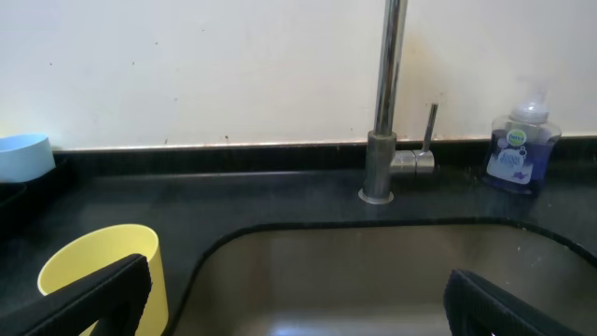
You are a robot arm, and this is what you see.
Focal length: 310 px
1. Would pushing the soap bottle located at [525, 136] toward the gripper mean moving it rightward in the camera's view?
No
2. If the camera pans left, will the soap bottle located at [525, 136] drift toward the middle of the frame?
No
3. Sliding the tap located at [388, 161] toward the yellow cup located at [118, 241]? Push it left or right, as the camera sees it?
Left
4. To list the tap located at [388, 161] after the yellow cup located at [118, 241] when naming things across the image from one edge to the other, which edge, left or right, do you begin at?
Left
